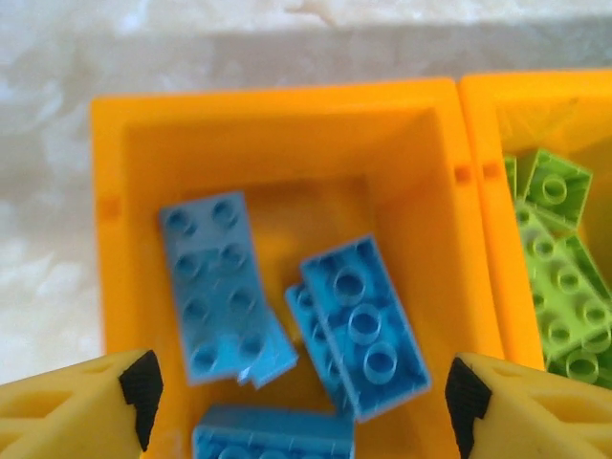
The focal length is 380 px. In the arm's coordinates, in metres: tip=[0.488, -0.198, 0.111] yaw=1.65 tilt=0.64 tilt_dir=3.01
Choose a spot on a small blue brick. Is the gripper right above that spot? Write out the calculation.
Small blue brick: pixel (298, 298)
Where the gripper would land: (280, 343)
Error right in the image ≈ 0.008 m
Error up in the image ≈ 0.017 m
Image right, in the arm's axes = (cos(yaw), sin(yaw)) = (cos(1.65), sin(1.65)) = (-0.079, 0.997)
Image up, in the arm's axes = (-sin(yaw), cos(yaw)) = (-0.997, -0.079)
Move = error right * image right + error up * image up = 0.008 * (-0.079, 0.997) + 0.017 * (-0.997, -0.079) = (-0.018, 0.007) m
Target = tip + move = (0.488, -0.198) + (-0.018, 0.007) = (0.470, -0.191) m
Length of the move = sqrt((-0.018)^2 + 0.007^2) = 0.019 m
Lined up (within 0.02 m)? 0.019 < 0.02, so yes
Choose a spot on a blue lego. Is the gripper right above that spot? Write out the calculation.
Blue lego: pixel (364, 322)
Where the gripper would land: (280, 343)
Error right in the image ≈ 0.033 m
Error up in the image ≈ 0.008 m
Image right, in the arm's axes = (cos(yaw), sin(yaw)) = (cos(1.65), sin(1.65)) = (-0.079, 0.997)
Image up, in the arm's axes = (-sin(yaw), cos(yaw)) = (-0.997, -0.079)
Move = error right * image right + error up * image up = 0.033 * (-0.079, 0.997) + 0.008 * (-0.997, -0.079) = (-0.011, 0.032) m
Target = tip + move = (0.488, -0.198) + (-0.011, 0.032) = (0.477, -0.166) m
Length of the move = sqrt((-0.011)^2 + 0.032^2) = 0.034 m
Lined up (within 0.02 m)? 0.034 >= 0.02, so no
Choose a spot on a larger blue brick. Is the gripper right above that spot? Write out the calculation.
Larger blue brick: pixel (245, 432)
Where the gripper would land: (280, 343)
Error right in the image ≈ -0.013 m
Error up in the image ≈ -0.034 m
Image right, in the arm's axes = (cos(yaw), sin(yaw)) = (cos(1.65), sin(1.65)) = (-0.079, 0.997)
Image up, in the arm's axes = (-sin(yaw), cos(yaw)) = (-0.997, -0.079)
Move = error right * image right + error up * image up = -0.013 * (-0.079, 0.997) + (-0.034) * (-0.997, -0.079) = (0.035, -0.010) m
Target = tip + move = (0.488, -0.198) + (0.035, -0.010) = (0.523, -0.208) m
Length of the move = sqrt(0.035^2 + (-0.010)^2) = 0.036 m
Lined up (within 0.02 m)? 0.036 >= 0.02, so no
